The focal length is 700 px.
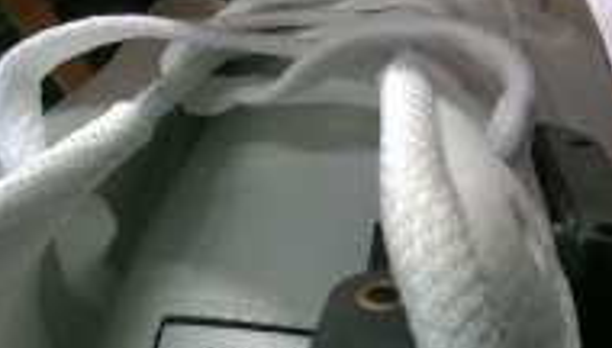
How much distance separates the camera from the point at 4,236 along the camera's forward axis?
9.0cm

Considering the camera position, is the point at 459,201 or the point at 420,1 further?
the point at 420,1

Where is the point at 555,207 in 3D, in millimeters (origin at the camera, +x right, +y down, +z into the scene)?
(32, 4, 87)

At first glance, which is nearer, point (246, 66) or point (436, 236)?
point (436, 236)

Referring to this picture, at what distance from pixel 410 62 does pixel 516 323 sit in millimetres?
44

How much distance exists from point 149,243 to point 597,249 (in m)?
0.08

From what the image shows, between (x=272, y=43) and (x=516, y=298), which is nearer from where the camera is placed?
(x=516, y=298)

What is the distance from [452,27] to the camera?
0.364 feet

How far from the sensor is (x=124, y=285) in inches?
4.88

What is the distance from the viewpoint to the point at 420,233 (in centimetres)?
7.3

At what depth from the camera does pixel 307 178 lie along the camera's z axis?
0.400 ft

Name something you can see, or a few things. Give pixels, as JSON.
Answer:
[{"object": "laces", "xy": [294, 30]}]

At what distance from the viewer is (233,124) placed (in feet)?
0.45

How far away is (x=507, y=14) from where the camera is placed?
0.14 metres

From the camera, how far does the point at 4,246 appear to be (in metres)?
0.09

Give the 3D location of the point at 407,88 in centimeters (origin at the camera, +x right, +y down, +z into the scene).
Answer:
(1.3, -1.1, 9.1)

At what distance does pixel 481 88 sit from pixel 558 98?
4.1 cm
